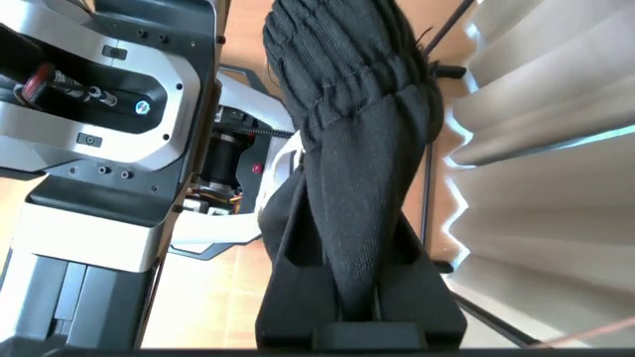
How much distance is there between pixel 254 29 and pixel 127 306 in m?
1.125

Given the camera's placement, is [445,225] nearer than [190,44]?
No

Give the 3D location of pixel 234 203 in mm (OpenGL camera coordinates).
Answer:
(-257, -76, -1012)

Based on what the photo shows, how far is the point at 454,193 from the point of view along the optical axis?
121.5 centimetres

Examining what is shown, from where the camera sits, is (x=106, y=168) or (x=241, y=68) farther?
(x=241, y=68)

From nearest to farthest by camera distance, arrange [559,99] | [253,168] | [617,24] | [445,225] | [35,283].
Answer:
[35,283]
[617,24]
[559,99]
[253,168]
[445,225]

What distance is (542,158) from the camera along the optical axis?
80.8cm

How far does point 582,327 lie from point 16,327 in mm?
874

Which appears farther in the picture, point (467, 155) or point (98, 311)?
point (467, 155)

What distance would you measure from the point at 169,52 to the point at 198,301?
1.073m

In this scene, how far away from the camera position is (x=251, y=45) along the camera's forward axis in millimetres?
1206

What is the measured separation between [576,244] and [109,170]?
32.97 inches

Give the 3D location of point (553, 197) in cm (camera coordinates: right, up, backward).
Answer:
(56.7, -4.3, -75.7)

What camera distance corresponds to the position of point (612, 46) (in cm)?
59.7

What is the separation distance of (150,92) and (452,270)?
1.155 m

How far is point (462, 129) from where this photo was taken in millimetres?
1219

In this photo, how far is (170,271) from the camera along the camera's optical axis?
1212 millimetres

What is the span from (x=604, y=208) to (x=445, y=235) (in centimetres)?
61.9

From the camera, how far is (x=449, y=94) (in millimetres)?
1225

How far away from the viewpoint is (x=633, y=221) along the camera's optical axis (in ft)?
1.806

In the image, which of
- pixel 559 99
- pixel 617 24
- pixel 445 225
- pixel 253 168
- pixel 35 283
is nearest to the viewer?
pixel 35 283

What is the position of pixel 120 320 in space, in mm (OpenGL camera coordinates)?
(-205, -148, -331)

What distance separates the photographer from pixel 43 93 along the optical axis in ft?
1.064
